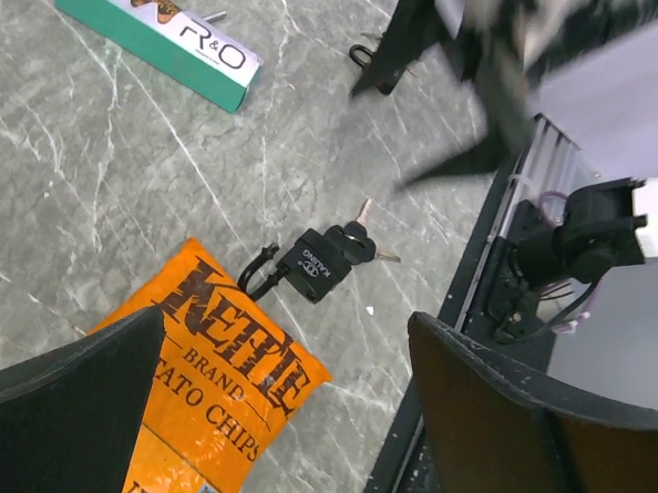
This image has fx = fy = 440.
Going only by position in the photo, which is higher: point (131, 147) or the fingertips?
point (131, 147)
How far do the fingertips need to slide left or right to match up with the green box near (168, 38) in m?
0.119 metres to the left
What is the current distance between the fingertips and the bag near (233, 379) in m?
0.189 metres
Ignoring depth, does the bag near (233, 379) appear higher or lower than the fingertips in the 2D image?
lower
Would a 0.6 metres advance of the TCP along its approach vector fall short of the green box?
no
